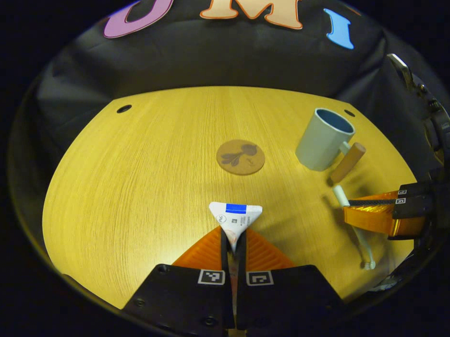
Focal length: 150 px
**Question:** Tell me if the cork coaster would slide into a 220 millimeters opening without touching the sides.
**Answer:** yes

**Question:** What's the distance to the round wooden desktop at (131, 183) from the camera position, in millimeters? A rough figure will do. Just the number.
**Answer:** 215

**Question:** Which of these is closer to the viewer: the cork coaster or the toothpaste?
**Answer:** toothpaste

